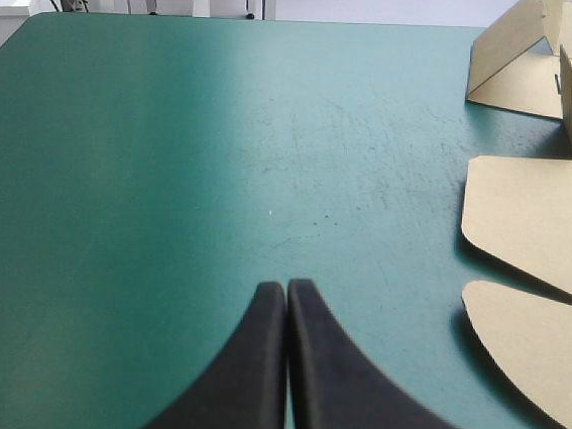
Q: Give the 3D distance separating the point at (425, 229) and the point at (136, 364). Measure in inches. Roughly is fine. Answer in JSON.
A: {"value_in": 9}
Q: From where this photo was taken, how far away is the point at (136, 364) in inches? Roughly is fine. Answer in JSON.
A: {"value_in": 12}
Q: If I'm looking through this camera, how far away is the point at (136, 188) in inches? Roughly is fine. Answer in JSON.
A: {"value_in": 17}
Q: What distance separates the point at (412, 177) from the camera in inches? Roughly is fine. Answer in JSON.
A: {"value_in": 18}
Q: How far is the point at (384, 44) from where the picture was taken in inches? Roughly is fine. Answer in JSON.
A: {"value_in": 27}
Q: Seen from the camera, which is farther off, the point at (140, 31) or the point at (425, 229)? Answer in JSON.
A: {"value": "point at (140, 31)"}
